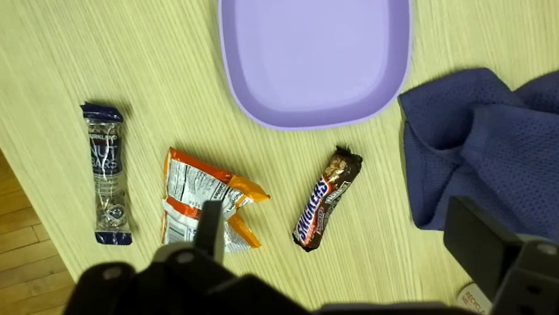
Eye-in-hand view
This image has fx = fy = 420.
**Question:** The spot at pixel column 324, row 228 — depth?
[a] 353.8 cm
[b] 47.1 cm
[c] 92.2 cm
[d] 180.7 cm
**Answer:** b

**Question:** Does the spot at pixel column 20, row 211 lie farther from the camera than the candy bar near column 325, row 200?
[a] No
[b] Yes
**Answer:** b

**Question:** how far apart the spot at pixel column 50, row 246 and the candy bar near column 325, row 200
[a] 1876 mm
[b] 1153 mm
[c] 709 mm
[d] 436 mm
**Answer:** b

